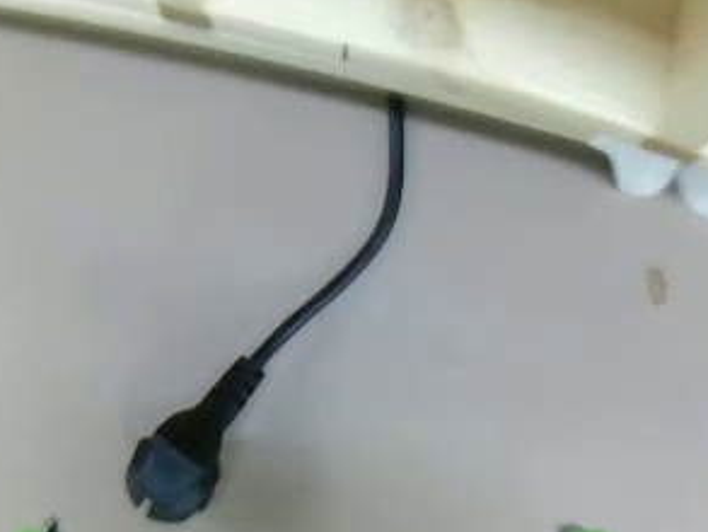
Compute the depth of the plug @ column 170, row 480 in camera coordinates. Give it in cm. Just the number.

30.4

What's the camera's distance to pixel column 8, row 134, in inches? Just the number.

14.5

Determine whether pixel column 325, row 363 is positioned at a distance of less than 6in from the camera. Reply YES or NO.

NO.

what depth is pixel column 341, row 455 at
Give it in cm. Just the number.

34.8

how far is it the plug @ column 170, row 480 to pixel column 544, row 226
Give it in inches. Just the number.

7.2

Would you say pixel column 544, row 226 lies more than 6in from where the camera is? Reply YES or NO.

YES.

